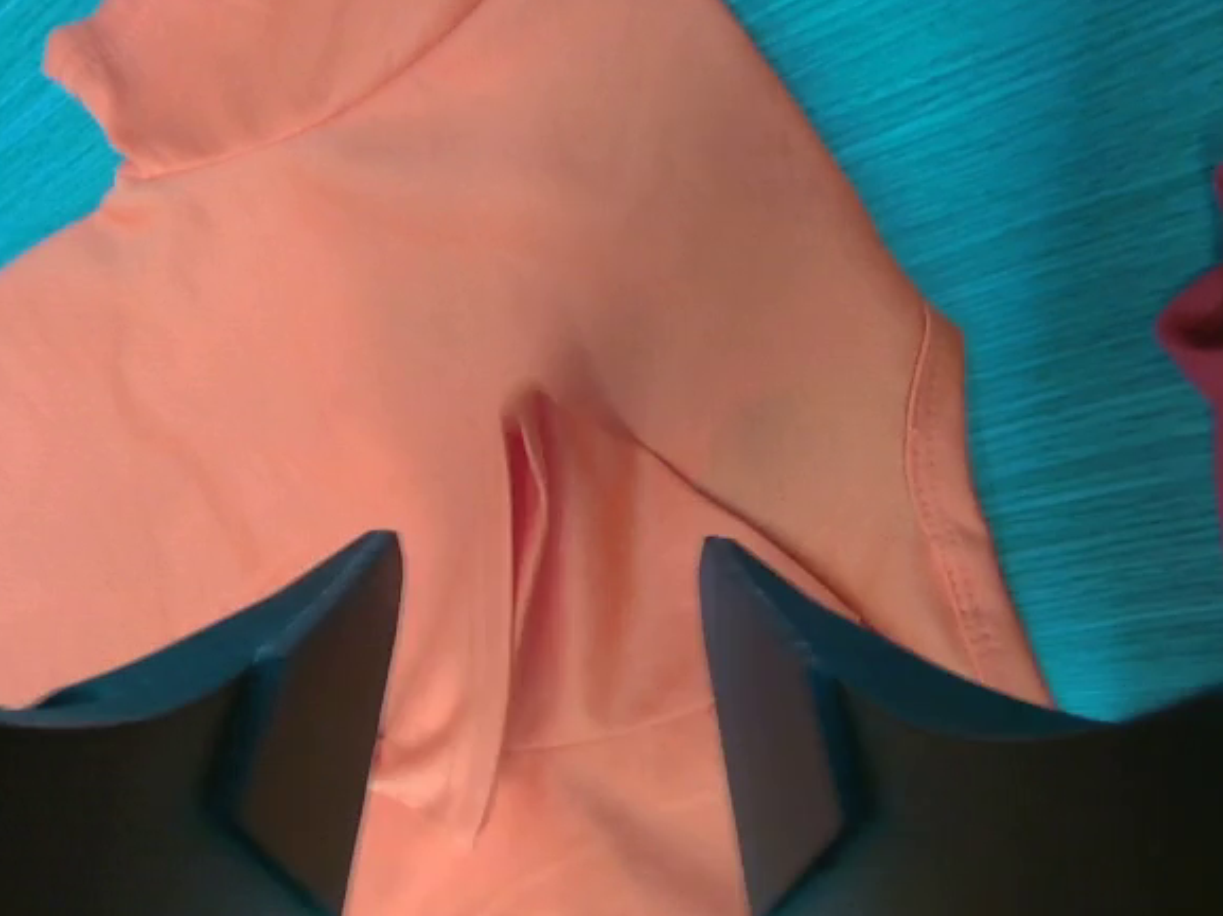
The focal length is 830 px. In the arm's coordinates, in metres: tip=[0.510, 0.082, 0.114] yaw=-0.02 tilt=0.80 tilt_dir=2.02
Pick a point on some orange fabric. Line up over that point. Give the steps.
Orange fabric: at (475, 253)
Going straight down, the gripper lands at: (688, 461)
Offset right in the picture: about -0.065 m
Offset up in the picture: about 0.057 m
Picture right, in the arm's axes = (cos(yaw), sin(yaw)) = (cos(-0.02), sin(-0.02)) = (1.000, -0.020)
Picture up, in the arm's axes = (-sin(yaw), cos(yaw)) = (0.020, 1.000)
Move = offset right * picture right + offset up * picture up = -0.065 * (1.000, -0.020) + 0.057 * (0.020, 1.000) = (-0.064, 0.058) m
Goal = tip + move = (0.510, 0.082) + (-0.064, 0.058) = (0.446, 0.140) m
Length of the move = sqrt((-0.064)^2 + 0.058^2) = 0.086 m
Lined up already (within 0.02 m)? 0.086 >= 0.02, so no
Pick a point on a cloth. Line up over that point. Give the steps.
Cloth: at (1196, 327)
Going straight down, the gripper lands at: (688, 461)
Offset right in the picture: about 0.109 m
Offset up in the picture: about 0.039 m
Picture right, in the arm's axes = (cos(yaw), sin(yaw)) = (cos(-0.02), sin(-0.02)) = (1.000, -0.020)
Picture up, in the arm's axes = (-sin(yaw), cos(yaw)) = (0.020, 1.000)
Move = offset right * picture right + offset up * picture up = 0.109 * (1.000, -0.020) + 0.039 * (0.020, 1.000) = (0.110, 0.037) m
Goal = tip + move = (0.510, 0.082) + (0.110, 0.037) = (0.620, 0.119) m
Length of the move = sqrt(0.110^2 + 0.037^2) = 0.116 m
Lined up already (within 0.02 m)? 0.116 >= 0.02, so no
